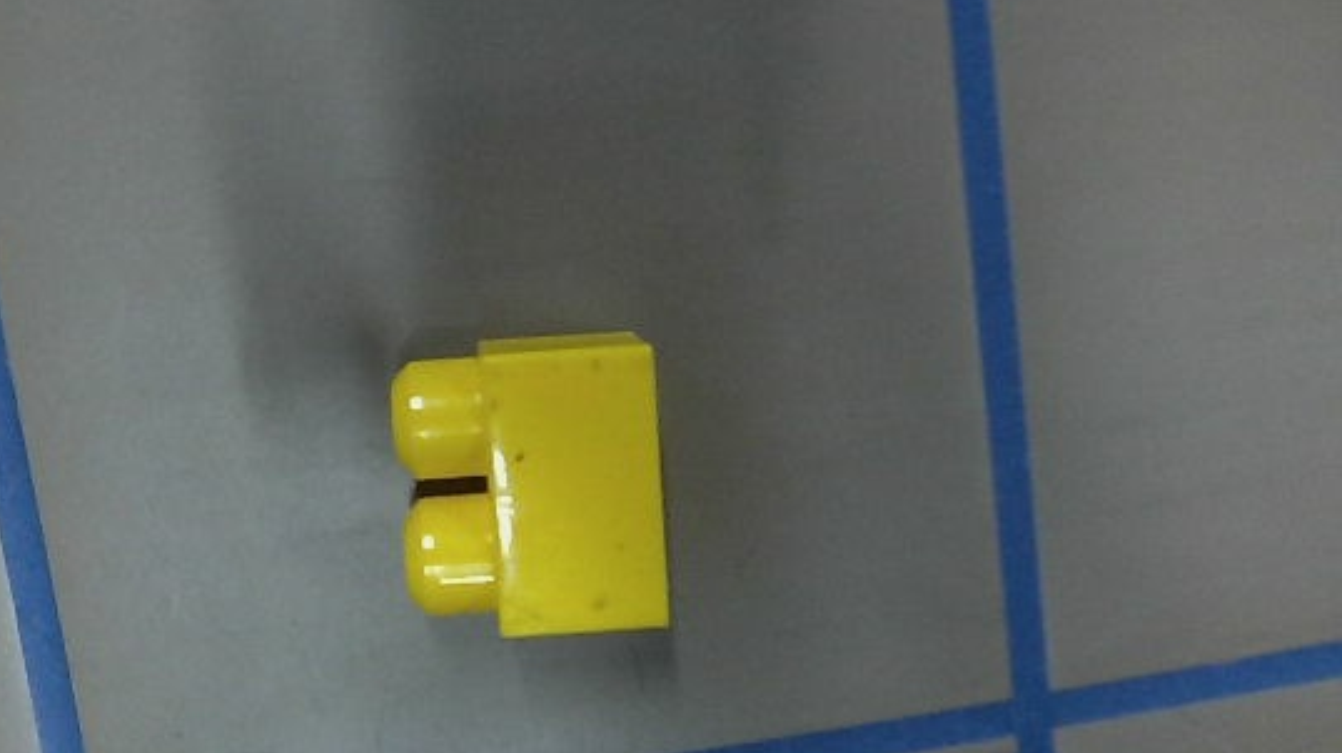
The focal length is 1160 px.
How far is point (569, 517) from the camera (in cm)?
24.8
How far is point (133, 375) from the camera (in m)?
0.269
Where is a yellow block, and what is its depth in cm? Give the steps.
Position in the image: (557, 547)
Edges: (520, 341), (538, 635)
Size in the image = √((538 − 520)² + (635 − 341)²) = 295 px
True size ≈ 6.4 cm
Depth = focal length × true size / size in the image = 1160 × 6.4 / 295 = 25.2 cm
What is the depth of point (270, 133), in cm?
26.4
